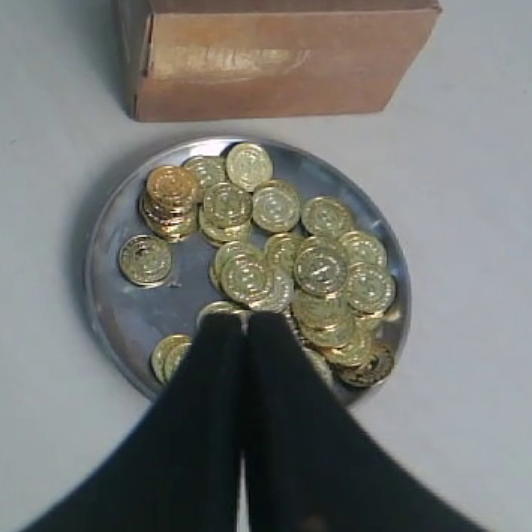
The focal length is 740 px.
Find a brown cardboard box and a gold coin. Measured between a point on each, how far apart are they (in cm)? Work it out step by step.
Brown cardboard box: pixel (236, 29), depth ≈ 45.4 cm
Gold coin: pixel (249, 167), depth ≈ 49.9 cm
Difference across the image ≈ 8.6 cm
Depth difference = 49.9 − 45.4 = 4.5 cm
Distance = √(difference across the image² + depth difference²) = √(8.6² + 4.5²) = 9.7 cm
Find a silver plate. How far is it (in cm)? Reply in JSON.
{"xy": [129, 316], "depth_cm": 43.2}
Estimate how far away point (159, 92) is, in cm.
49.1
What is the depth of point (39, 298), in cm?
43.1
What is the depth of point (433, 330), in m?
0.462
